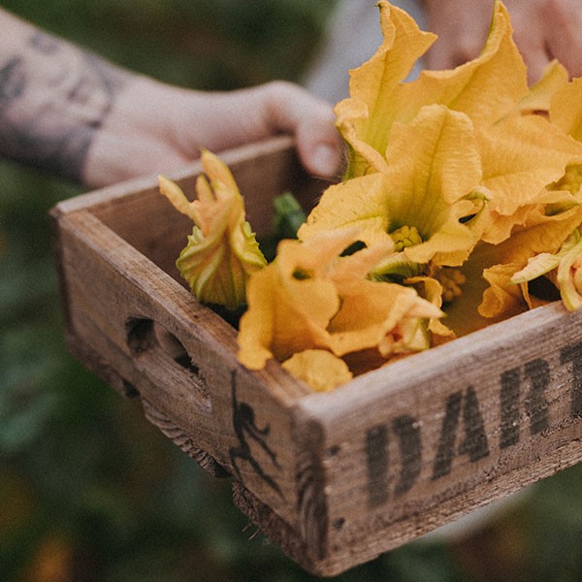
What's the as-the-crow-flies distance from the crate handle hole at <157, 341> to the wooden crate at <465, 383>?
~0.190 metres.
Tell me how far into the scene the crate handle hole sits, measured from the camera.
~0.838 metres.
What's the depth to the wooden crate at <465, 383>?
~0.752 metres.
